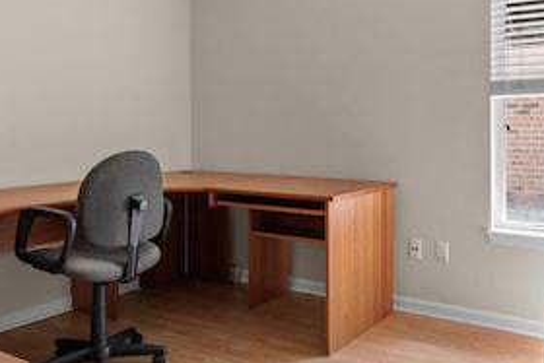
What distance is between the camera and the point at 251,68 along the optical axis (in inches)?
158

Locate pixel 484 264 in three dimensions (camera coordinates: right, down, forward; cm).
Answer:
(117, 45, 316)

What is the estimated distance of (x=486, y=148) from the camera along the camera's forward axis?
309 centimetres

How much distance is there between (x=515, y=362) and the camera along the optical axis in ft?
9.01

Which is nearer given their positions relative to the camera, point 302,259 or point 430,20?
point 430,20

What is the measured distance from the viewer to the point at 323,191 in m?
3.08

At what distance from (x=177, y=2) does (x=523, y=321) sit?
3.09 metres

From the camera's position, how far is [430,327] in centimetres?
323

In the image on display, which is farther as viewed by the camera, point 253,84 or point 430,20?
point 253,84

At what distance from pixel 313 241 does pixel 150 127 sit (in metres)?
1.62

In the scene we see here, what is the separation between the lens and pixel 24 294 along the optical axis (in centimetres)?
352

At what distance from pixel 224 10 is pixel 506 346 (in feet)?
9.22

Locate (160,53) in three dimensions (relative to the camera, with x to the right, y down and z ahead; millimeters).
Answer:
(-770, -912, 4130)

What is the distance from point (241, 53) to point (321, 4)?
713mm

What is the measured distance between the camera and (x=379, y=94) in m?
3.45

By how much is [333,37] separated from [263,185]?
105 centimetres

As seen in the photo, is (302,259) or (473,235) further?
(302,259)

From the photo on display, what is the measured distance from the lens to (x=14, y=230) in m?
3.01

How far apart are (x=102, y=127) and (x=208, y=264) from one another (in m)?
1.20

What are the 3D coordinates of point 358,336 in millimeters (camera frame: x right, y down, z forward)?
(466, 805, 3131)

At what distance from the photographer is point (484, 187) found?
3.12 metres
